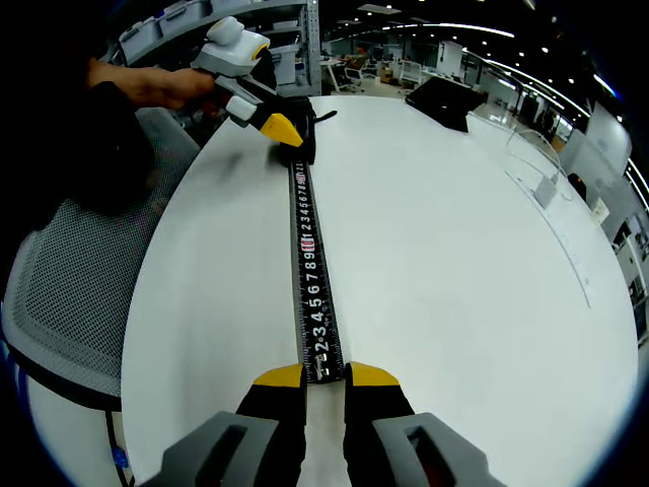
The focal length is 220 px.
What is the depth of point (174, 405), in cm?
10.3
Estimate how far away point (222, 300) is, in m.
0.15
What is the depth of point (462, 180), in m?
0.25
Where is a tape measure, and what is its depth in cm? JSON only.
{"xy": [322, 362], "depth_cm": 11.1}
